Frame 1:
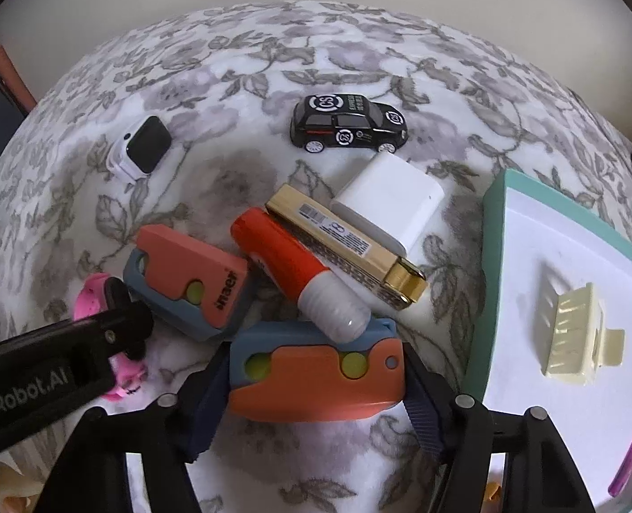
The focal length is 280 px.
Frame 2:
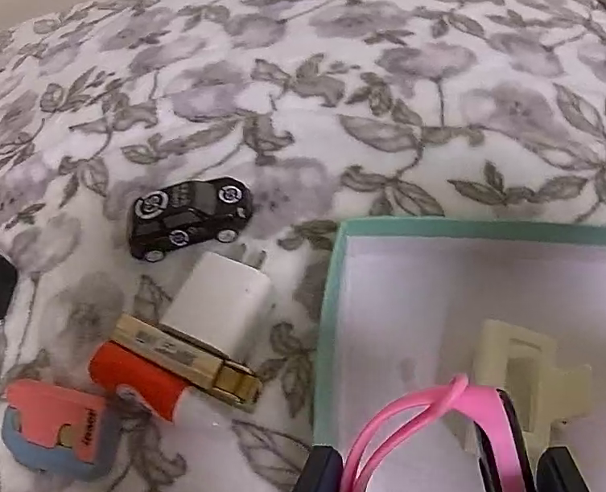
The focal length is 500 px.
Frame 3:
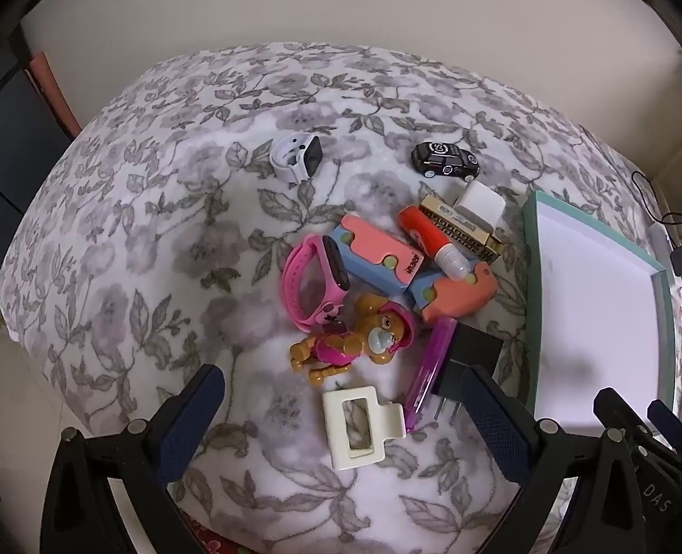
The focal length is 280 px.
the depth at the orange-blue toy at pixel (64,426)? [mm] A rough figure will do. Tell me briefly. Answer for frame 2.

209mm.

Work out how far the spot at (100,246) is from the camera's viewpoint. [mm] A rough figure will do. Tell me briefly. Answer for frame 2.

That's 285mm.

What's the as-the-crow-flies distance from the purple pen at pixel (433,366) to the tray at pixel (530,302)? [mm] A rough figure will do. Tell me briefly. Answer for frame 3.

About 110mm.

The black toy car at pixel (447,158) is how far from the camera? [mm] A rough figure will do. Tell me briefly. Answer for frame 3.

Its depth is about 239mm.

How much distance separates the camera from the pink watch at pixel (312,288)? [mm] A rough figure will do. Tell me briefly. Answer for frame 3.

I'd estimate 212mm.

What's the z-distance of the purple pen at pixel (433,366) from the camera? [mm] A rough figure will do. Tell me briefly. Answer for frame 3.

164mm, roughly.

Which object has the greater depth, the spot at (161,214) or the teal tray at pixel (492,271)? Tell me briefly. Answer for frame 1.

The spot at (161,214) is the more distant one.

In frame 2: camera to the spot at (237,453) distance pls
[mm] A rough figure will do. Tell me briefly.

The spot at (237,453) sits about 209mm away.

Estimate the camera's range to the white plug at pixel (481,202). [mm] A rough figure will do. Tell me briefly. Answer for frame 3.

215mm, roughly.

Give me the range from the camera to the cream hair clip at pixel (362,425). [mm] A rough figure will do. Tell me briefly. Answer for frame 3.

I'd say 173mm.

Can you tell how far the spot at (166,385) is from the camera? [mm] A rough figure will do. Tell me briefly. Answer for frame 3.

Close to 181mm.

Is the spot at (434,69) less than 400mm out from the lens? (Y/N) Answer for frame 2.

Y

